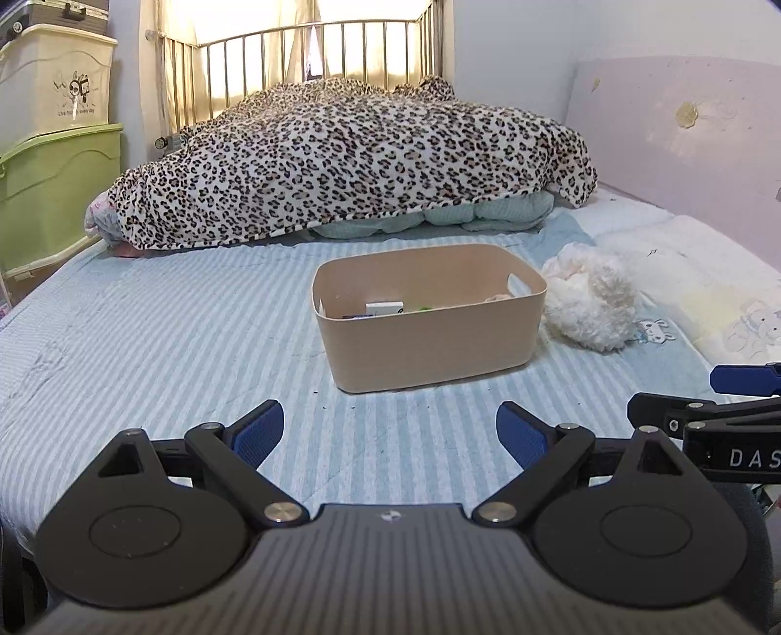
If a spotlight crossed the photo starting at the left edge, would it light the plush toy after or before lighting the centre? After
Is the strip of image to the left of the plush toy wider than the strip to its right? Yes
